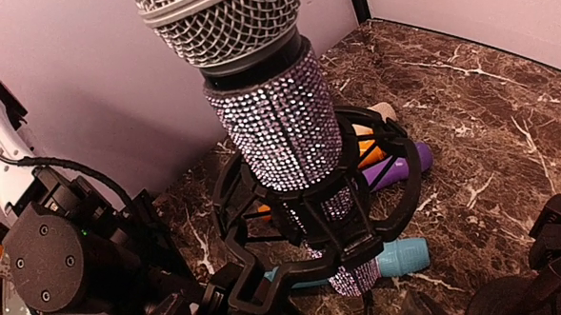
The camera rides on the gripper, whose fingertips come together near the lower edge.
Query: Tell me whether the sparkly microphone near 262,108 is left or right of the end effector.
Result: left
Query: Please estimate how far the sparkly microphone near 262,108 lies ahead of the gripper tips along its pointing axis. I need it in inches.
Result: 1.3 inches
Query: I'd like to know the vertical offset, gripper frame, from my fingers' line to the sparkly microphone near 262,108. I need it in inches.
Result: 2.2 inches up
